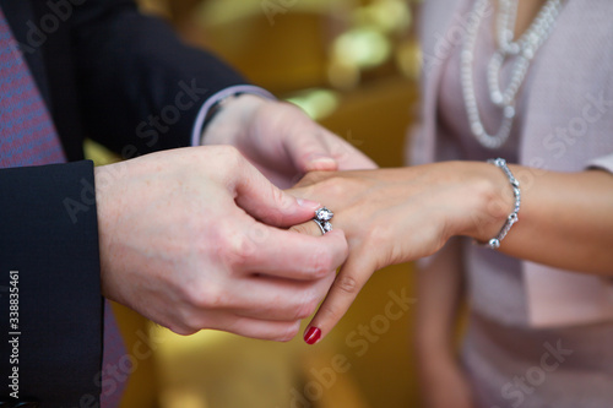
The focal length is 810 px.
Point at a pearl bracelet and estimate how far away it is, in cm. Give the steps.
Pixel: (516, 208)
Opposite edges: (498, 248), (505, 161)
Size in pixels = √((505 − 498)² + (248 − 161)²) = 87 px
True size ≈ 5.5 cm
Depth = focal length × true size ÷ size in pixels = 810 × 5.5 ÷ 87 = 51.2 cm
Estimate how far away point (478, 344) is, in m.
0.678
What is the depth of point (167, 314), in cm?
43.0
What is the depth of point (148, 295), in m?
0.425
